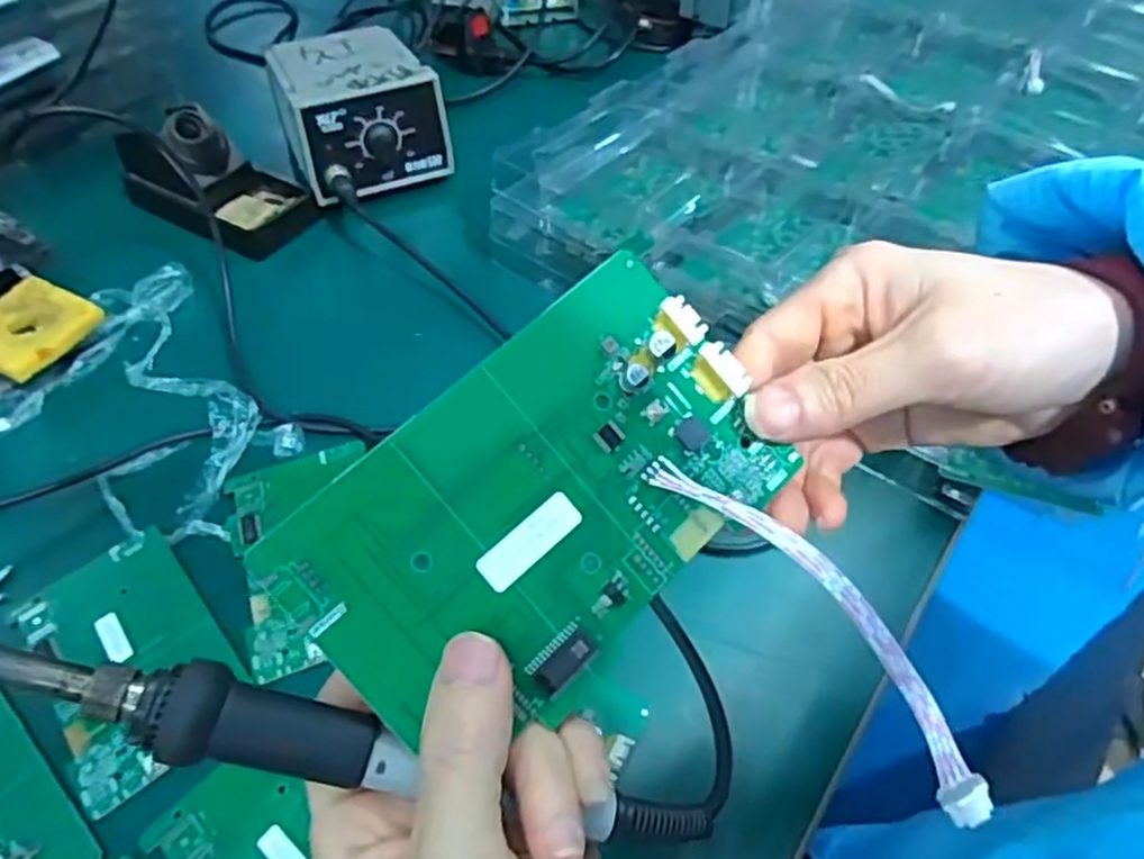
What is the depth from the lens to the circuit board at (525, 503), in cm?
20.6
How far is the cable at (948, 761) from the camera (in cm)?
20.6
